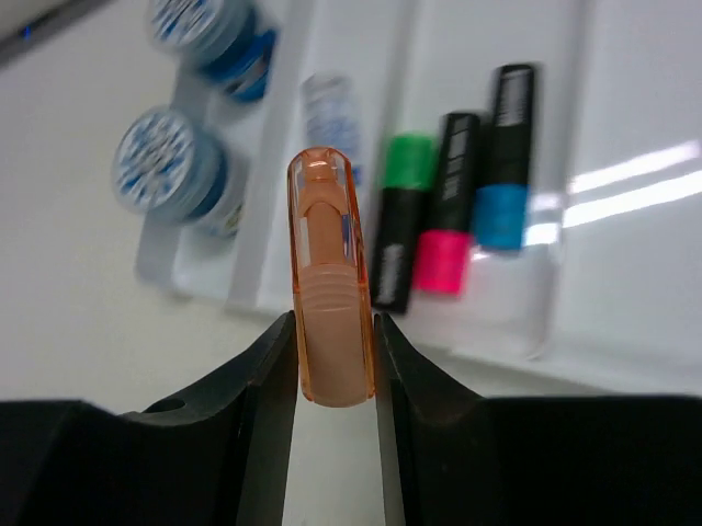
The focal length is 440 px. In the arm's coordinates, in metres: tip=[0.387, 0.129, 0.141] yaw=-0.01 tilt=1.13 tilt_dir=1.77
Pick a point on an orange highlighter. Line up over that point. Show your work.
Orange highlighter: pixel (327, 262)
Spot straight below the gripper: (337, 322)
Gap right in the image ≈ 0.005 m (measured in the arm's xy plane; from this camera angle, the point appears left of the landing spot)
Gap up in the image ≈ 0.017 m
Image right, in the arm's axes = (cos(yaw), sin(yaw)) = (cos(-0.01), sin(-0.01)) = (1.000, -0.010)
Image up, in the arm's axes = (-sin(yaw), cos(yaw)) = (0.010, 1.000)
Move = gap right × image right + gap up × image up = 0.005 × (1.000, -0.010) + 0.017 × (0.010, 1.000) = (0.005, 0.017) m
Target = tip + move = (0.387, 0.129) + (0.005, 0.017) = (0.392, 0.146) m
Distance to move = √(0.005² + 0.017²) = 0.018 m
Lined up to begin with (within 0.02 m)? 0.018 < 0.02, so yes
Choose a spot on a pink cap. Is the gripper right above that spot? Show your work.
Pink cap: pixel (442, 260)
Spot straight below the gripper: (337, 322)
Gap right in the image ≈ 0.019 m
Gap up in the image ≈ 0.039 m
Image right, in the arm's axes = (cos(yaw), sin(yaw)) = (cos(-0.01), sin(-0.01)) = (1.000, -0.010)
Image up, in the arm's axes = (-sin(yaw), cos(yaw)) = (0.010, 1.000)
Move = gap right × image right + gap up × image up = 0.019 × (1.000, -0.010) + 0.039 × (0.010, 1.000) = (0.019, 0.039) m
Target = tip + move = (0.387, 0.129) + (0.019, 0.039) = (0.406, 0.168) m
Distance to move = √(0.019² + 0.039²) = 0.043 m
Lined up (within 0.02 m)? 0.043 ≥ 0.02, so no
